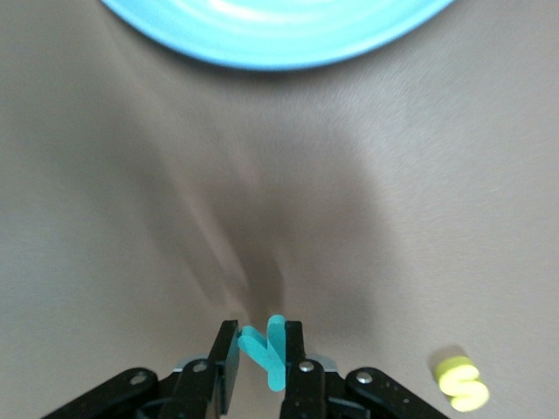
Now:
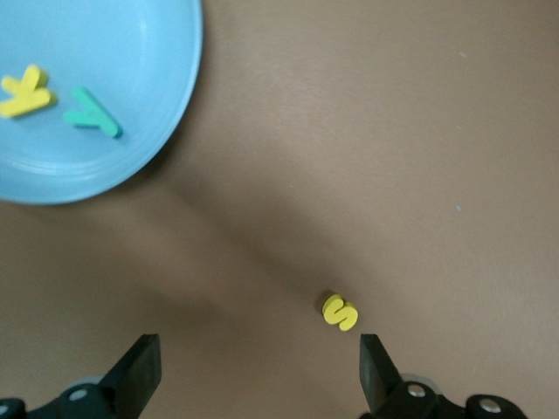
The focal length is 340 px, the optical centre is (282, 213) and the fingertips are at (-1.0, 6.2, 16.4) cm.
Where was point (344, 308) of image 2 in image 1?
[475, 382]
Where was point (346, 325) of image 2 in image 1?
[464, 404]
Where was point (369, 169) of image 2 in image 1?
out of view
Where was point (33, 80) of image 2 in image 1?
out of view
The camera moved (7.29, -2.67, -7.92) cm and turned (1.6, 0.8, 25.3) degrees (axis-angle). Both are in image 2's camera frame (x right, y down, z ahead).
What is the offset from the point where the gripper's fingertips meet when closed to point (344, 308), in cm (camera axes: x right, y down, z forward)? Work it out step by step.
Same point in image 1: (475, 382)
Lens distortion: small
Without the rotation = (475, 382) rotated by (-1.6, -0.8, -25.3) degrees = (526, 294)
Shift in x = 526 - 344 = 182 px
Pixels from centre = 526 - 282 = 244 px
Depth = (focal length · move right - pixels from centre · move ahead) / shift = (340 · 7.29 - 244 · (-7.92)) / 182 = (2478.6 - (-1932.48)) / 182 = 4411.08 / 182 = 24.2 cm
Right of the camera = (x - centre x) · depth / focal length = (344 - 282) · 24.2 / 340 = 4.4 cm
Down from the camera = (y - centre y) · depth / focal length = (308 - 213) · 24.2 / 340 = 6.8 cm
From the fingertips = (right, down, depth) - fingertips = (4.4, 6.8, 24.2) - (-1.0, 6.2, 16.4) = (5.4, 0.6, 7.8) cm
Between the fingers? no
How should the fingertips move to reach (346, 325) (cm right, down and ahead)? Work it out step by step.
Same point in image 1: (464, 404)
Lens distortion: small
Without the rotation = (464, 404) rotated by (-1.6, -0.8, -25.3) degrees = (526, 318)
Shift in x = 526 - 346 = 180 px
Pixels from centre = 526 - 282 = 244 px
Depth = (focal length · move right - pixels from centre · move ahead) / shift = (340 · 7.29 - 244 · (-7.92)) / 180 = (2478.6 - (-1932.48)) / 180 = 4411.08 / 180 = 24.5 cm
Right of the camera = (x - centre x) · depth / focal length = (346 - 282) · 24.5 / 340 = 4.6 cm
Down from the camera = (y - centre y) · depth / focal length = (325 - 213) · 24.5 / 340 = 8.1 cm
From the fingertips = (right, down, depth) - fingertips = (4.6, 8.1, 24.5) - (-1.0, 6.2, 16.4) = (5.6, 1.9, 8.1) cm
Between the fingers? no
